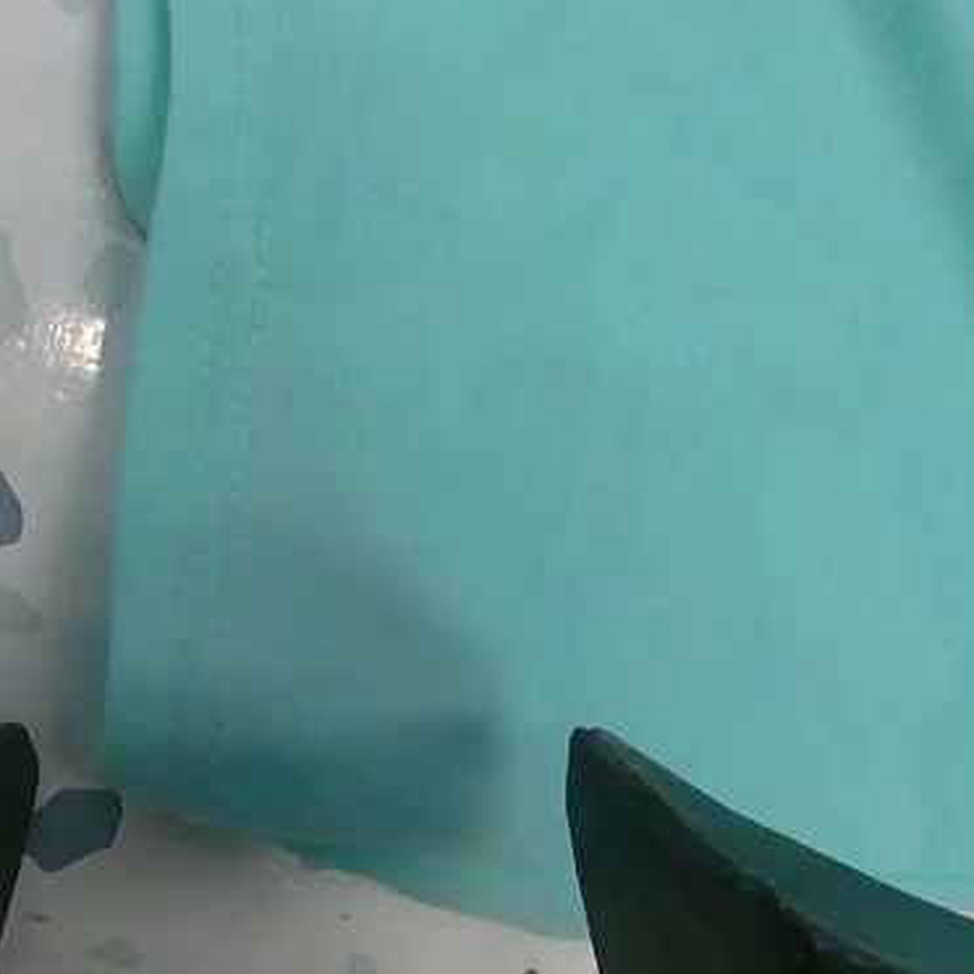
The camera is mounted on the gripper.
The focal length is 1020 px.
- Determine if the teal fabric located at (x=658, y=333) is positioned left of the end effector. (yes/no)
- No
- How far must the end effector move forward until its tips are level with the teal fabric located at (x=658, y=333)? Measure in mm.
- About 76 mm.
